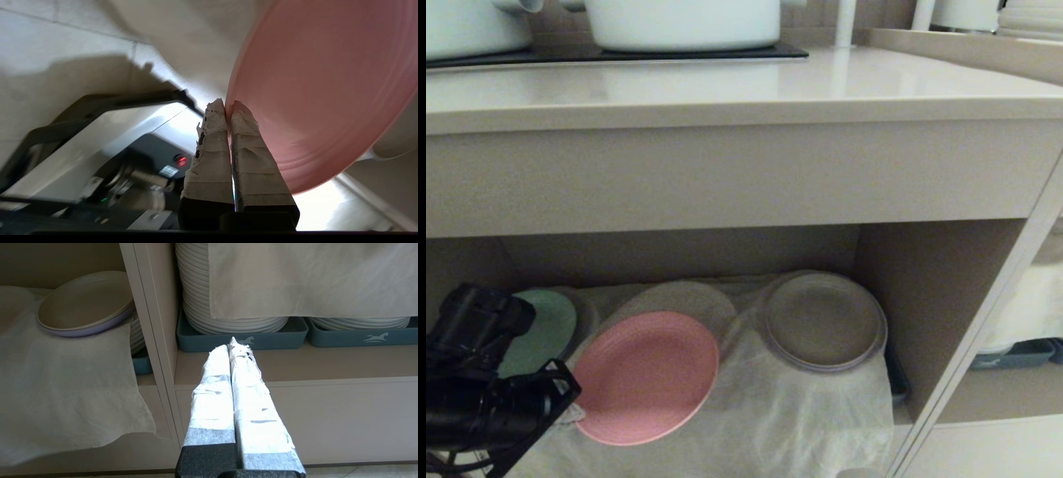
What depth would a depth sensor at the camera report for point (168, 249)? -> 15.1 inches
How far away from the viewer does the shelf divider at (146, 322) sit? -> 13.0 inches
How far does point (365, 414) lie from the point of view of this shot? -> 18.9 inches
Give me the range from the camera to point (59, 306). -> 18.5 inches
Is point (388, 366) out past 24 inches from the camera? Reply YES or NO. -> NO
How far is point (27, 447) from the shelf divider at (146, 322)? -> 16.2 inches
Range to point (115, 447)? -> 21.9 inches
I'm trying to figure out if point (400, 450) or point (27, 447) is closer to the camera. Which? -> point (27, 447)
